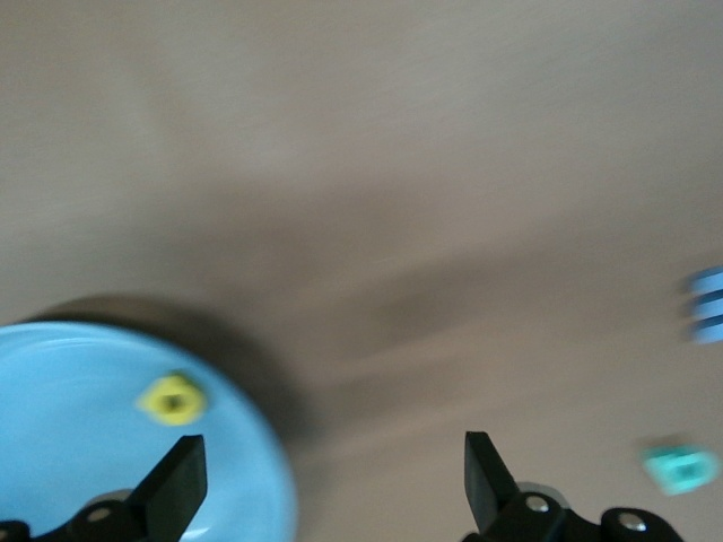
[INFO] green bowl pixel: Not in frame
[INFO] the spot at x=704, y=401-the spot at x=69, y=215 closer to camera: The spot at x=69, y=215
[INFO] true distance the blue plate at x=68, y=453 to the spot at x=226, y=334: 4 inches
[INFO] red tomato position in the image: No red tomato in this image
